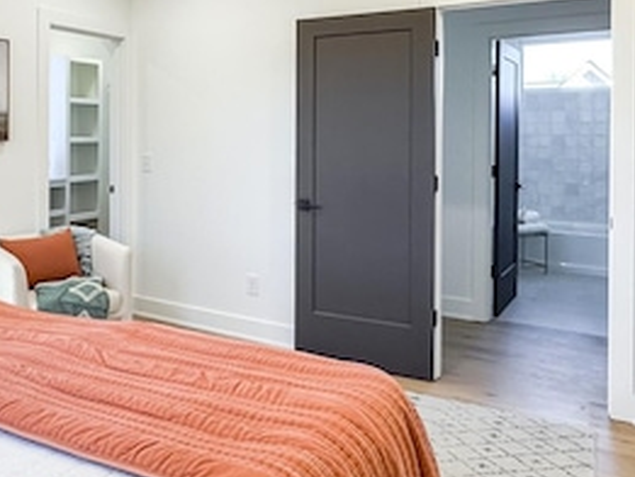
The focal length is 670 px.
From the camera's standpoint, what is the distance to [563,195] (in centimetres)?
786

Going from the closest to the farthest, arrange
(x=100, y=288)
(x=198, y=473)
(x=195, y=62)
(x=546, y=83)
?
(x=198, y=473) < (x=100, y=288) < (x=195, y=62) < (x=546, y=83)

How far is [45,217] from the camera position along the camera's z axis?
4017 millimetres

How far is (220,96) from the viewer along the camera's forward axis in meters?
4.30

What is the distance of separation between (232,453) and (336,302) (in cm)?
277

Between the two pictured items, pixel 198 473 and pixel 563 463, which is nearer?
pixel 198 473

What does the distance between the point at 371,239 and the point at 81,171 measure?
2.34 meters

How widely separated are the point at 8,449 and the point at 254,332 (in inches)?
122

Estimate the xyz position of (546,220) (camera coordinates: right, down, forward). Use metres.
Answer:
(2.41, -0.26, 7.88)

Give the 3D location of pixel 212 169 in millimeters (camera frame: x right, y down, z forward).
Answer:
(-713, -470, 4399)

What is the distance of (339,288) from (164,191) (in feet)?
4.71

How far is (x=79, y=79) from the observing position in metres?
4.74

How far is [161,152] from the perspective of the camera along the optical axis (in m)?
4.56

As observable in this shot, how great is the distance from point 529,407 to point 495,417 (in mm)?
249

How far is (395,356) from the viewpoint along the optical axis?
3982 millimetres

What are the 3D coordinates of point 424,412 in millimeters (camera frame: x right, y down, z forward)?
(471, 799, 3482)

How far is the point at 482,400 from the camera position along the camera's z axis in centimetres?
369

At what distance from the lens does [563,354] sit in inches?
179

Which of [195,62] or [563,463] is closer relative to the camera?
[563,463]

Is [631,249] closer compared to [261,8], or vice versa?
[631,249]

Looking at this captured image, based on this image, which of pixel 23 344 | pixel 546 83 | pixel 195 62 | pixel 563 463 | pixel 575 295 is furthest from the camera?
pixel 546 83

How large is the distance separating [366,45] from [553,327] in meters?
2.55

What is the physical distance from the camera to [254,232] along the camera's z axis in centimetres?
435
